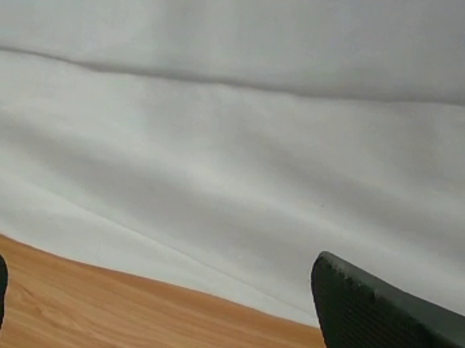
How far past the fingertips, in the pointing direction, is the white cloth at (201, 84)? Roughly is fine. 0.12 meters.
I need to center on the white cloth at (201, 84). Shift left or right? Right.
